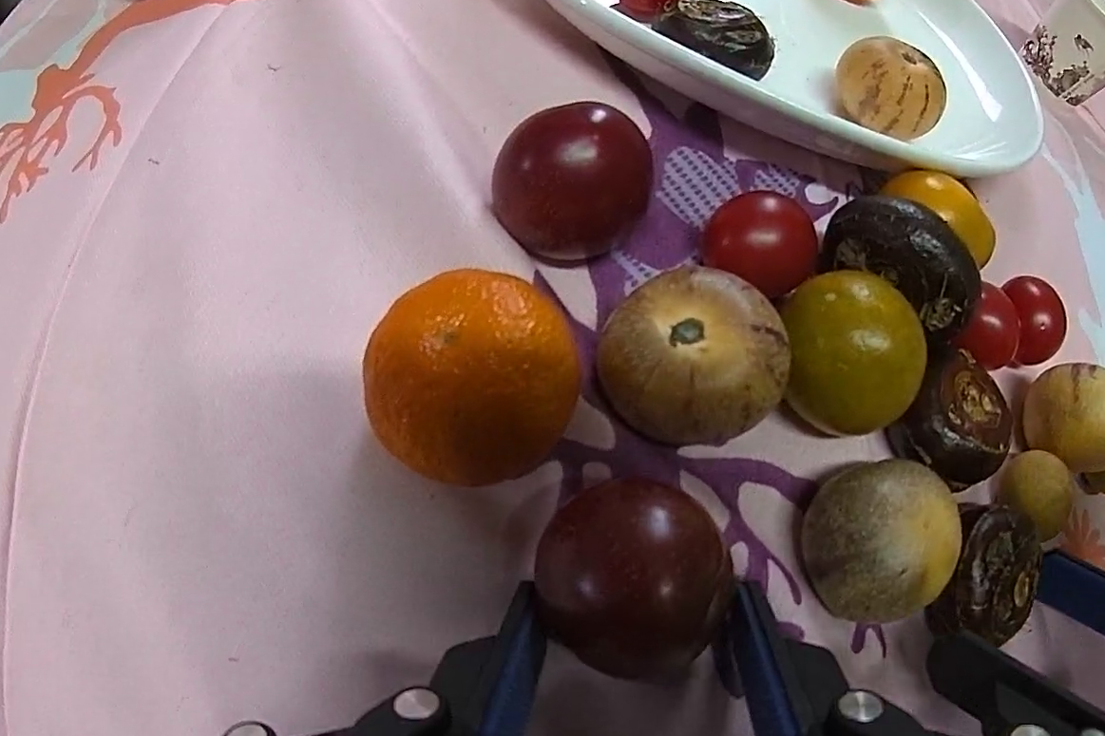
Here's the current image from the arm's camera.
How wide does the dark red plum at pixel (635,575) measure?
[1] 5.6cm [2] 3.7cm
2
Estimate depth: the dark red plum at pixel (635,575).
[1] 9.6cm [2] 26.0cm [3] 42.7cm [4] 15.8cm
1
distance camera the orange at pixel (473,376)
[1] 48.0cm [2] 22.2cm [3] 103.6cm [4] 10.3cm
4
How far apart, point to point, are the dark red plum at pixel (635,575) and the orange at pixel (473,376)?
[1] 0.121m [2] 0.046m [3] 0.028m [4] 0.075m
2
